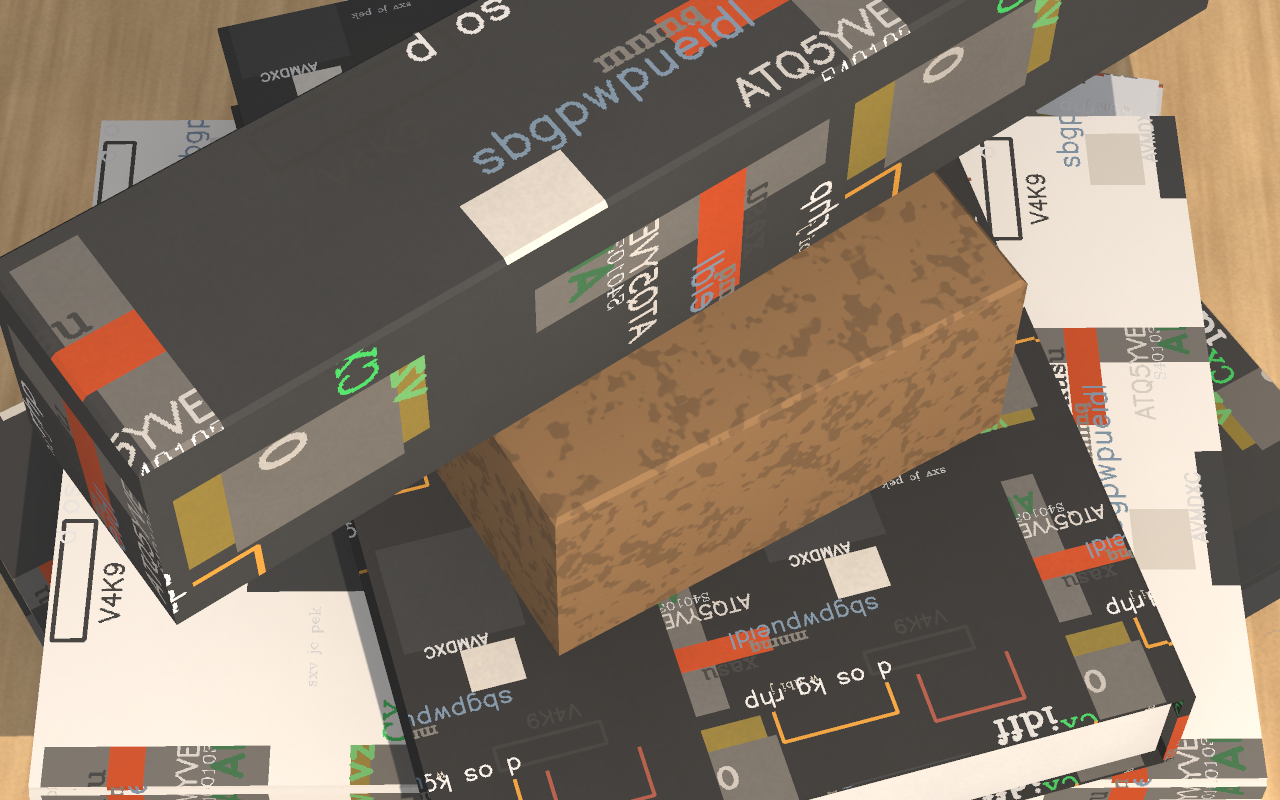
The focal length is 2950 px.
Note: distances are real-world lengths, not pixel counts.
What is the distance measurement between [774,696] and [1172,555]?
83 millimetres

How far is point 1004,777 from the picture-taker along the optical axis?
468 millimetres

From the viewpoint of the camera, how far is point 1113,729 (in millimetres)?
464

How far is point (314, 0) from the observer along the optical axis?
63.2 cm

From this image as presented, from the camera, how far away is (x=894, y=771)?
17.69 inches

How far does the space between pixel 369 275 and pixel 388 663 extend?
0.344 feet

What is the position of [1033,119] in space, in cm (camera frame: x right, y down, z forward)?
(7.3, -5.2, 54.7)

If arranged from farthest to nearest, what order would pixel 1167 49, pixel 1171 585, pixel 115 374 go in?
pixel 1167 49 → pixel 1171 585 → pixel 115 374

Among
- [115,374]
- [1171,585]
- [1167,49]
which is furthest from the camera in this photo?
[1167,49]

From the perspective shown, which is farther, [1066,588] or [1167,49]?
[1167,49]

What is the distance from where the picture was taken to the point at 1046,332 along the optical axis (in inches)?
20.53

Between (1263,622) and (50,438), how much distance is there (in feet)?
0.790

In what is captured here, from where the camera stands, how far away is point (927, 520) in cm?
47.3

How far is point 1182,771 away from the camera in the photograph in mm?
475

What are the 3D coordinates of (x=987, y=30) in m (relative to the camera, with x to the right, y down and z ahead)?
(0.051, -0.055, 0.436)

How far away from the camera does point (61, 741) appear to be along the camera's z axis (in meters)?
0.477

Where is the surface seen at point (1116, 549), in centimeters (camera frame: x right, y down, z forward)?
(7.6, 2.4, 47.1)

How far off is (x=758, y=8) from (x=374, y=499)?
8.9 centimetres

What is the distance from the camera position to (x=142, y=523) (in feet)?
1.299

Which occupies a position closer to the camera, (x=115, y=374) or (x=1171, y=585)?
(x=115, y=374)

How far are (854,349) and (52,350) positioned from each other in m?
0.121

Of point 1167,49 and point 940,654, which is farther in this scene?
point 1167,49

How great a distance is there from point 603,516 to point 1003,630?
0.072 meters
